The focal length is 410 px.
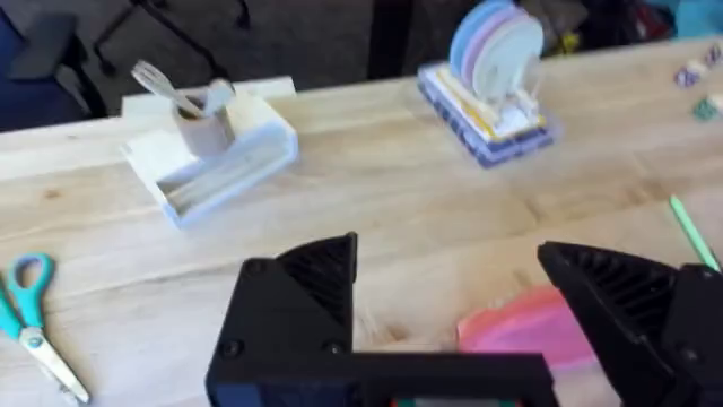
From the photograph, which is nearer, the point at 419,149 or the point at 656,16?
the point at 419,149

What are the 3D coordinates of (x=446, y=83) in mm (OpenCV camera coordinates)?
(133, -188, 620)

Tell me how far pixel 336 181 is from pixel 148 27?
208.4 centimetres

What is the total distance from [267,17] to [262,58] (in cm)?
34.7

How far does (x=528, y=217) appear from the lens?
21.11 inches

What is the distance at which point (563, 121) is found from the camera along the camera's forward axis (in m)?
0.64

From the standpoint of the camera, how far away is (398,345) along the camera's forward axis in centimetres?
44.1

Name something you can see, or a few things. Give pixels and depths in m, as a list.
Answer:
- bag (525, 329): 0.376 m
- pen (689, 231): 0.530 m

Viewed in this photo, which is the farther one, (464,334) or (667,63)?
(667,63)

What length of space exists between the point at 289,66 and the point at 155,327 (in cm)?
176.6

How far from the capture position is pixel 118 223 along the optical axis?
1.674ft

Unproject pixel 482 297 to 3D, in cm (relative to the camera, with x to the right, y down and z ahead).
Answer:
(14.3, 10.4, 47.3)

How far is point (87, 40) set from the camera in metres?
2.10

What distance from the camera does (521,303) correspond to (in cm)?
38.5

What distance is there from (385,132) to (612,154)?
334mm

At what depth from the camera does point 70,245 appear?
49.1cm

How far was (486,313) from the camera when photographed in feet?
1.38

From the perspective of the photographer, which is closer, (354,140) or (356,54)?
(354,140)
